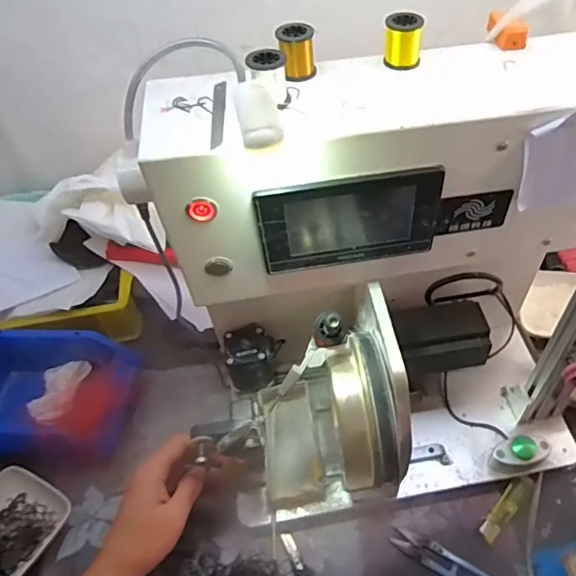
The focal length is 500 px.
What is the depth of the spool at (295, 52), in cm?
36.5
